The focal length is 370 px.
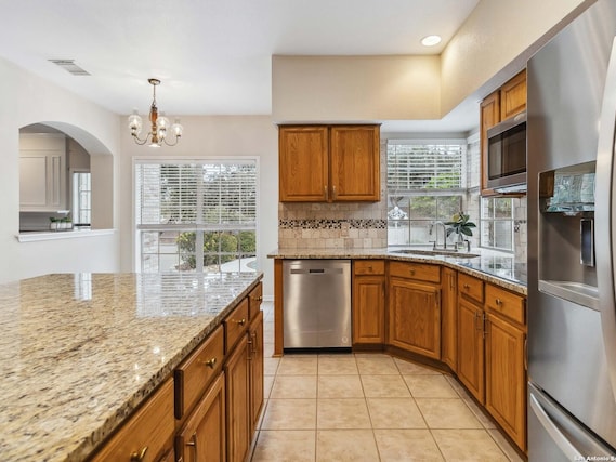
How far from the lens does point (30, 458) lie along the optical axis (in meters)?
0.50

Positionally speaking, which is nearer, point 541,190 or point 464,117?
point 541,190

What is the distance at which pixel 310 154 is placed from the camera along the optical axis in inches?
145

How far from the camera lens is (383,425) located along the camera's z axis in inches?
85.5

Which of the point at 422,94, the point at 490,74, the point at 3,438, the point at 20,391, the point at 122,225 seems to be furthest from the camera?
the point at 122,225

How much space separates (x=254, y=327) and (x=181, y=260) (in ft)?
13.3

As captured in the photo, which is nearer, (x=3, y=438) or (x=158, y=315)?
(x=3, y=438)

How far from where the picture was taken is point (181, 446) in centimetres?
94

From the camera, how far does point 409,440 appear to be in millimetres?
2017

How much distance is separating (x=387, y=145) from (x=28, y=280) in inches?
132

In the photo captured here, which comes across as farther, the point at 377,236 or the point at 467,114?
the point at 377,236

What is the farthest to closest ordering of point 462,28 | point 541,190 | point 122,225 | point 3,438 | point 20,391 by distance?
point 122,225, point 462,28, point 541,190, point 20,391, point 3,438

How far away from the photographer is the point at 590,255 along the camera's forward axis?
1.08 meters

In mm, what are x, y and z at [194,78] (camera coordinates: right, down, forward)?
(-1251, -1685, 4136)

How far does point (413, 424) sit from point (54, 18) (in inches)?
154

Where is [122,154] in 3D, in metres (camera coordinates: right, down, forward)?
(-2.76, -1.15, 5.64)

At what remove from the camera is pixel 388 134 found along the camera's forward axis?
4.05 meters

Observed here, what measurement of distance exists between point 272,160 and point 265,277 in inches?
67.5

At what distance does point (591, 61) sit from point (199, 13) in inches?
107

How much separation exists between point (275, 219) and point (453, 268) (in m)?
3.23

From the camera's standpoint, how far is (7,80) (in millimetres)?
3735

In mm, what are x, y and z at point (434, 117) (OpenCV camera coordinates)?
(1225, -1097, 3534)

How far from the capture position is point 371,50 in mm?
3433
